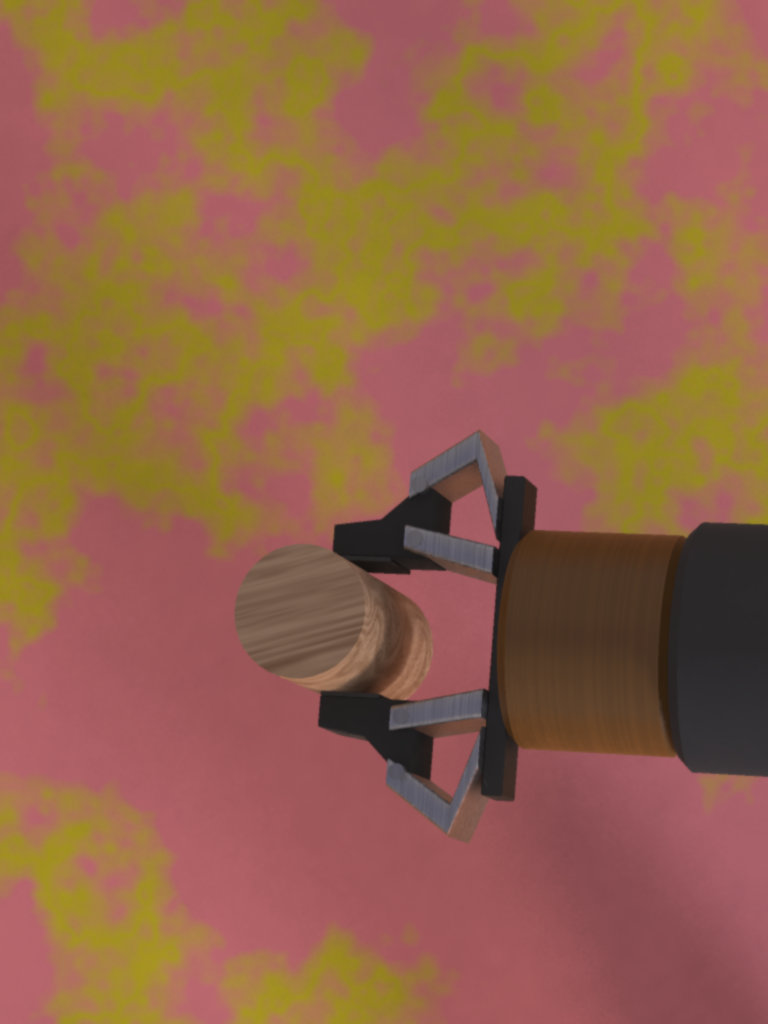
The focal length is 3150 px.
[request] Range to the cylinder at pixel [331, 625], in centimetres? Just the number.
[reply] 83.7
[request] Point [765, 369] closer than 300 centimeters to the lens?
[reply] yes
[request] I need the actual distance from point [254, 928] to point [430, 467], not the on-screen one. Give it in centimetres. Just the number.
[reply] 31.8
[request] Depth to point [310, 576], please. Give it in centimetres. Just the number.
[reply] 84.1
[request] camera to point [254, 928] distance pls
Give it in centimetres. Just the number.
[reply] 113.0
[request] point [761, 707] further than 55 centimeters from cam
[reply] yes
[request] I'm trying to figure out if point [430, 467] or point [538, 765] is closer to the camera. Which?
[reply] point [430, 467]
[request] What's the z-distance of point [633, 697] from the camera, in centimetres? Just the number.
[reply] 82.6
